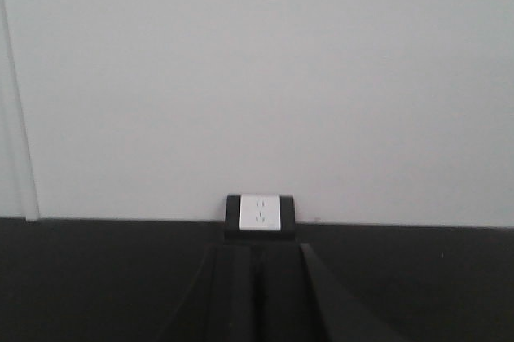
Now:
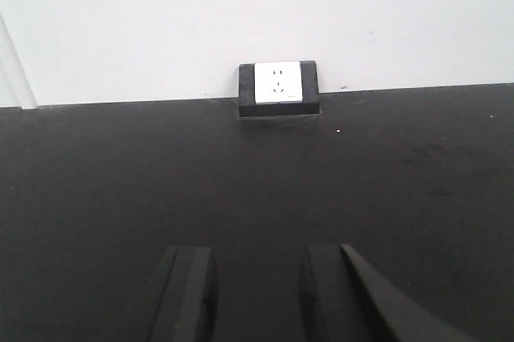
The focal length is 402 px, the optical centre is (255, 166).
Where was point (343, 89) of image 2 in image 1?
[317, 221]
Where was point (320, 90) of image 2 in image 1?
[296, 221]
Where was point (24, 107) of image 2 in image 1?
[27, 218]
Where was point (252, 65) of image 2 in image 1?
[239, 196]
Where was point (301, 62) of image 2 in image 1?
[281, 196]
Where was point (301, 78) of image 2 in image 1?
[280, 210]
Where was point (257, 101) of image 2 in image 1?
[241, 227]
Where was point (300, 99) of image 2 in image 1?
[278, 228]
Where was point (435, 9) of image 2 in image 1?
[391, 162]
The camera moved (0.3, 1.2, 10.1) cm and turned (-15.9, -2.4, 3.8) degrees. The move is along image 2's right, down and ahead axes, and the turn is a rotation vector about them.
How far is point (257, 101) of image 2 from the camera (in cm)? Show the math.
Match in image 1: (241, 227)
Lens distortion: small
Without the rotation = (241, 227) rotated by (15.9, 2.4, -3.8) degrees = (258, 115)
Disparity in y = 115 − 101 = 14 px
Pixels from centre = 115 − 166 = -51 px
Depth = (focal length × move down − pixels from centre × move ahead) ÷ disparity = (402 × 1.2 − (-51) × 10.1) ÷ 14 = (482.4 − (-515.1)) ÷ 14 = 997.5 ÷ 14 = 71.2 cm
